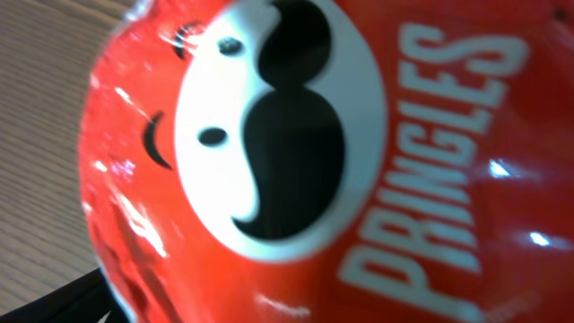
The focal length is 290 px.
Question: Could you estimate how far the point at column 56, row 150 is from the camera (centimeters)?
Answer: approximately 14.7 cm

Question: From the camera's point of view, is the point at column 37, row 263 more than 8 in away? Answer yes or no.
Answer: no

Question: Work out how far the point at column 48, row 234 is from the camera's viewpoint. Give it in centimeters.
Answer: approximately 14.1 cm

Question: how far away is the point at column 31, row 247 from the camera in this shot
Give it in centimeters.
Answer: approximately 14.1 cm

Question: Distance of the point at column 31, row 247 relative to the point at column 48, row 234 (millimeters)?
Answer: approximately 10 mm

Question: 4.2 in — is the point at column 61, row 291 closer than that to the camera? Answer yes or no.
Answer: yes

